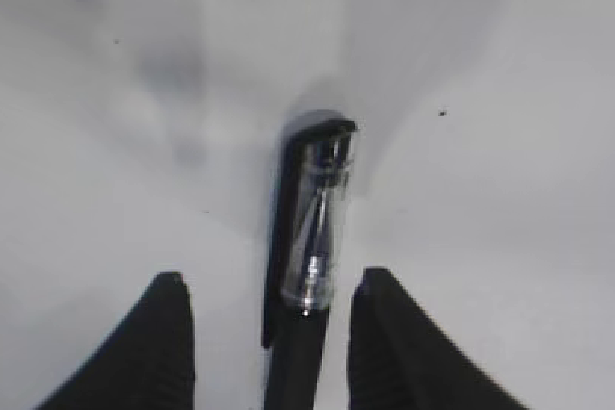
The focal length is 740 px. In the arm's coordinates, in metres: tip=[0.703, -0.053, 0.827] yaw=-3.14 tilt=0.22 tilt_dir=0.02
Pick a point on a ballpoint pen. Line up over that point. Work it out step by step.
Ballpoint pen: pixel (318, 156)
Where the gripper would land: (287, 224)
Error right in the picture ≈ 0.005 m
Error up in the picture ≈ 0.014 m
Picture right, in the arm's axes = (cos(yaw), sin(yaw)) = (cos(-3.14), sin(-3.14)) = (-1.000, -0.002)
Picture up, in the arm's axes = (-sin(yaw), cos(yaw)) = (0.002, -1.000)
Move = error right × picture right + error up × picture up = 0.005 × (-1.000, -0.002) + 0.014 × (0.002, -1.000) = (-0.005, -0.014) m
Target = tip + move = (0.703, -0.053) + (-0.005, -0.014) = (0.698, -0.067) m
Length of the move = √((-0.005)² + (-0.014)²) = 0.015 m
Lined up before moving (within 0.02 m)? 0.015 < 0.02, so yes
